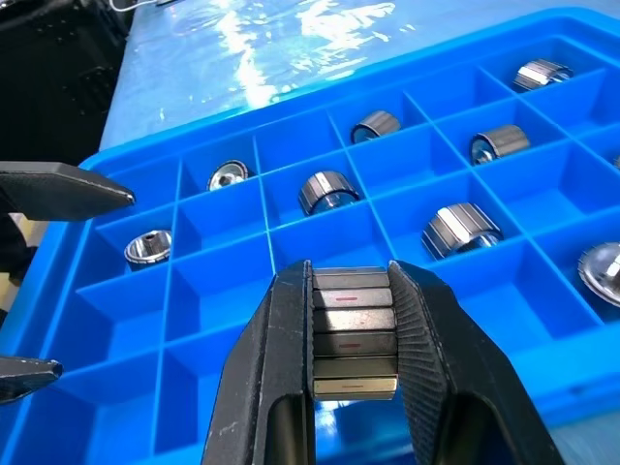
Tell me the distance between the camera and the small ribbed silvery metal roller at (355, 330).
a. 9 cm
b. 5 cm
a
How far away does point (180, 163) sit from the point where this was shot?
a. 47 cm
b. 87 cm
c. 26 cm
c
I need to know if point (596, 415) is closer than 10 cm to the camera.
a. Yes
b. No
b
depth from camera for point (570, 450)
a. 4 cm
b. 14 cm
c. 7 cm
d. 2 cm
b
